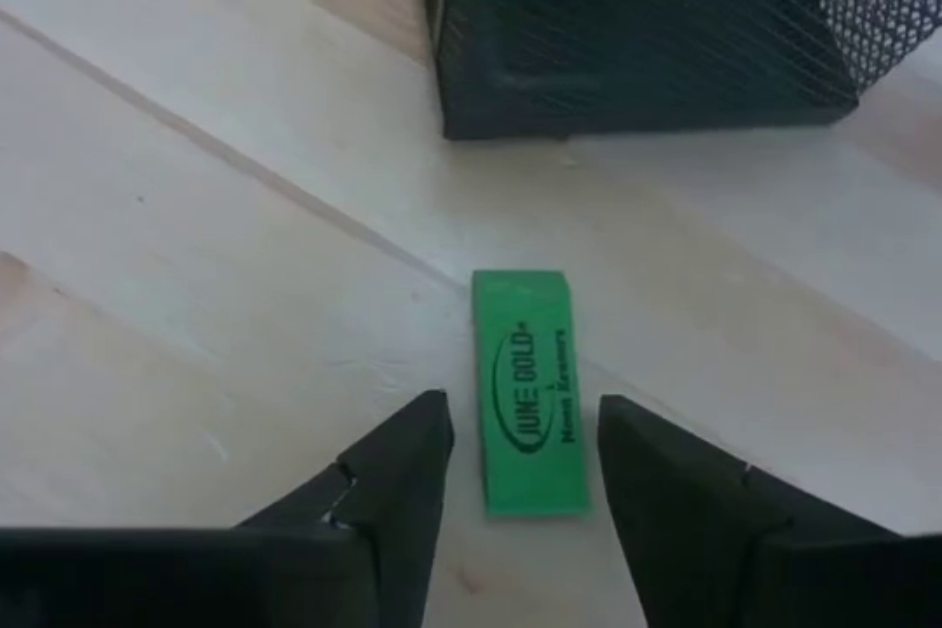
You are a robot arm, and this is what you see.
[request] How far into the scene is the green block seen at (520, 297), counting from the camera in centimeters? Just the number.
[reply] 11.1
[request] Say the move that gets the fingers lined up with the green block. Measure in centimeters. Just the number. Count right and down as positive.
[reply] (+0.0, -2.0)
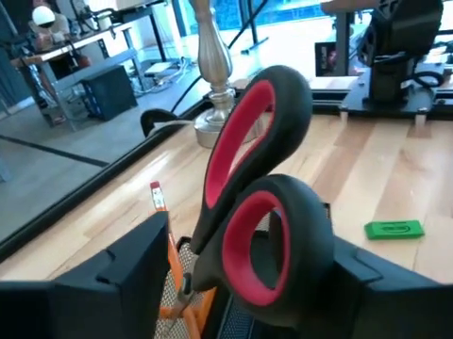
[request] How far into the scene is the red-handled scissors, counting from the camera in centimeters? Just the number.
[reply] 8.5
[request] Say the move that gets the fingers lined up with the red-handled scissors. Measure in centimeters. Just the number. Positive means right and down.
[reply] (+0.5, -2.0)
